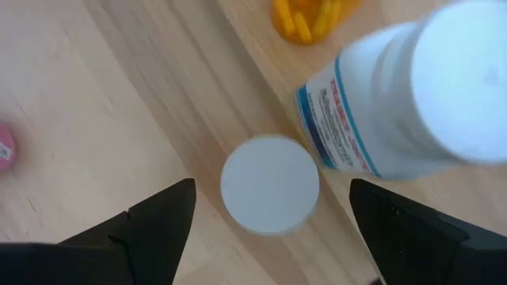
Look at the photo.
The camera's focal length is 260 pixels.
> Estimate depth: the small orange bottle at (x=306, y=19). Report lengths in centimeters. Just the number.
13.3
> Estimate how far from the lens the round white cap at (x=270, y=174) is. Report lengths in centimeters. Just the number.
11.4
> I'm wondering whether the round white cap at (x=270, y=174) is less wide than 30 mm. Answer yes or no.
no
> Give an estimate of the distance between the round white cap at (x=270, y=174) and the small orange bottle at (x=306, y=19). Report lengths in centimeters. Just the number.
8.3
